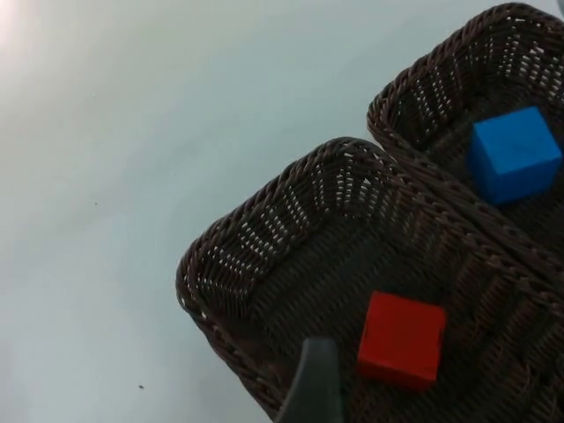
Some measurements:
Q1. Set the gripper width for the red cube @ (402, 337): how wide is it? A rough figure will do.
A1. 0.05 metres.

Q2. Could you work out the distance between the blue cube @ (514, 154) and the red cube @ (402, 337)? A rough figure will do.
A2. 0.16 metres.

